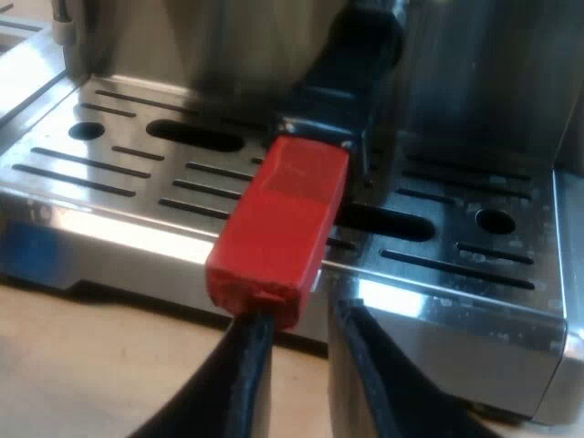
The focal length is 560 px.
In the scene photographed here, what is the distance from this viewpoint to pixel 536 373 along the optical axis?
221 mm

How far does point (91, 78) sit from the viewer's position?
342 mm

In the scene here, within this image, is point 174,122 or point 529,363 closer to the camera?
point 529,363

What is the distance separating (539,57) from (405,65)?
64 millimetres

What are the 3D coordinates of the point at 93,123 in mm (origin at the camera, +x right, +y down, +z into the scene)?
(-115, -59, 312)

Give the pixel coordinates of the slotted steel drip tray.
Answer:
[119,172]

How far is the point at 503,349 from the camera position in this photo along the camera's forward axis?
0.219 metres

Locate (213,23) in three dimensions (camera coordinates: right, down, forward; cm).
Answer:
(-4.6, -11.0, 30.0)

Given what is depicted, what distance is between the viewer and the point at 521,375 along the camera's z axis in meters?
0.223

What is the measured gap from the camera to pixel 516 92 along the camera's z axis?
288 millimetres

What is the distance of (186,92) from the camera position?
33.1cm

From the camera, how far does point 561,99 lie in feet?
0.937

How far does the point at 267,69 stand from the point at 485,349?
186mm

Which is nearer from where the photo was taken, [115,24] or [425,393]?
[425,393]

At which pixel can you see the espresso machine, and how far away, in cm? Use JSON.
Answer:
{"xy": [474, 82], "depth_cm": 28.9}

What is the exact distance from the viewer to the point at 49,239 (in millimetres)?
259

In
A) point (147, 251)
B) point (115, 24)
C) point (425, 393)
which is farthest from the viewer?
point (115, 24)

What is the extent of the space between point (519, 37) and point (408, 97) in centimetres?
6.0

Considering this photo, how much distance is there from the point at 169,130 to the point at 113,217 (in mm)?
85
